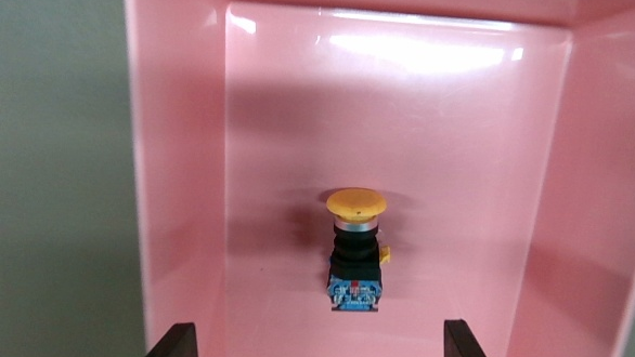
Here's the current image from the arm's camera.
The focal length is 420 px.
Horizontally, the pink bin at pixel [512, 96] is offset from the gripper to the right.
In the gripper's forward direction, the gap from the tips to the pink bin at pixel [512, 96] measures 12.0 cm.
